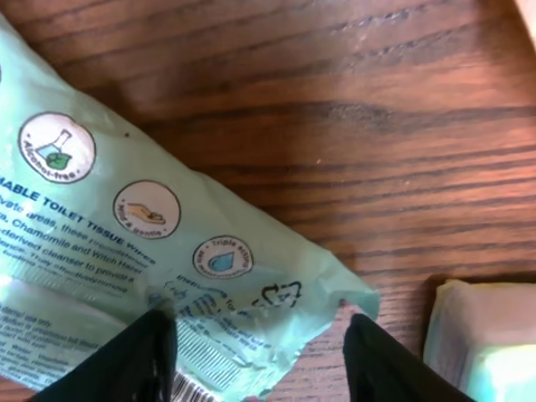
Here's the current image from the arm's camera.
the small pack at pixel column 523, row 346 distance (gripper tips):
6.1 centimetres
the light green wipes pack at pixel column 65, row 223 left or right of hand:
left
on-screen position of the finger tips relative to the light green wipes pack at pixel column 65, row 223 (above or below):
below
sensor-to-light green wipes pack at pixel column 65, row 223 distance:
7.8 centimetres
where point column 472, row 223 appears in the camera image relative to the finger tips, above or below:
above
